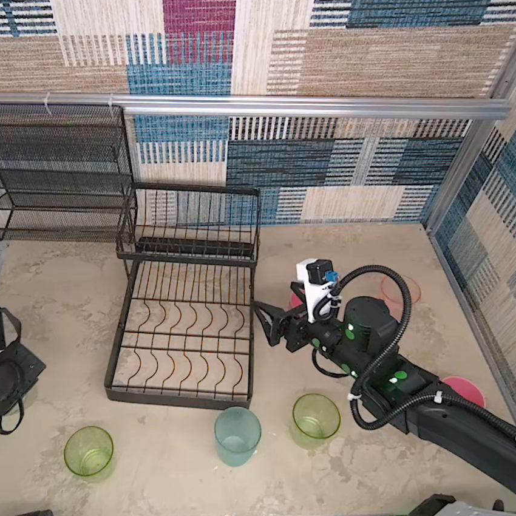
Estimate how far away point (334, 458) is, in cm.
85.9
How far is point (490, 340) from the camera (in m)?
1.051
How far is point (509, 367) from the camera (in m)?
0.989
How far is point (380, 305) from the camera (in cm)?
61.8
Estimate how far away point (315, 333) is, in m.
0.697
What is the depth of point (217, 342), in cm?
99.1
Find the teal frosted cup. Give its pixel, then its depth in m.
(238, 433), 0.862 m
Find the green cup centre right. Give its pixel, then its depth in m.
(316, 417), 0.897 m
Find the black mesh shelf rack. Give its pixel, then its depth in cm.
(43, 171), 112.8 cm
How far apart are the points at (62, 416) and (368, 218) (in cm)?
93.1
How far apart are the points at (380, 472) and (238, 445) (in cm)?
26.1
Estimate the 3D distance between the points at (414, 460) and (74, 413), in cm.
65.5
